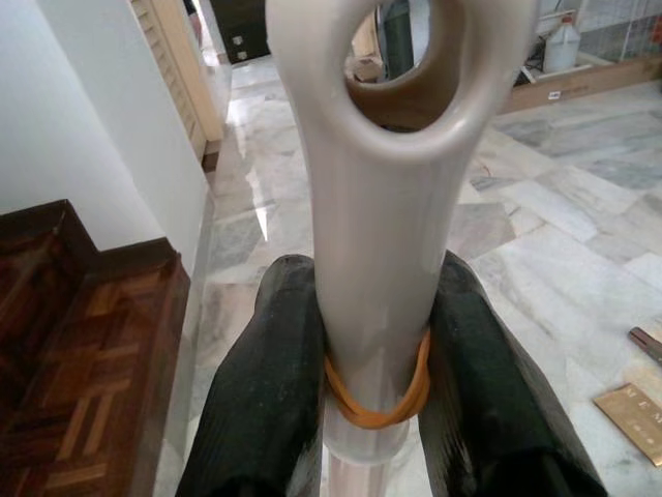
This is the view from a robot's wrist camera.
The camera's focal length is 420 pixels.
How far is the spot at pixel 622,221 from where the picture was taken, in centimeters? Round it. It's about 122cm away.
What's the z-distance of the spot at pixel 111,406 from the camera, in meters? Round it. Around 0.84m.
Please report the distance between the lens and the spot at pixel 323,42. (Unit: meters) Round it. Roughly 0.07m from the viewpoint.
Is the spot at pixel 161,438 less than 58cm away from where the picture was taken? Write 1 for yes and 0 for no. 0
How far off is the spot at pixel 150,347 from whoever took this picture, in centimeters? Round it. It's 94cm away.
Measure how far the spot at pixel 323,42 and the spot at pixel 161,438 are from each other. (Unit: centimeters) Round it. About 97cm apart.
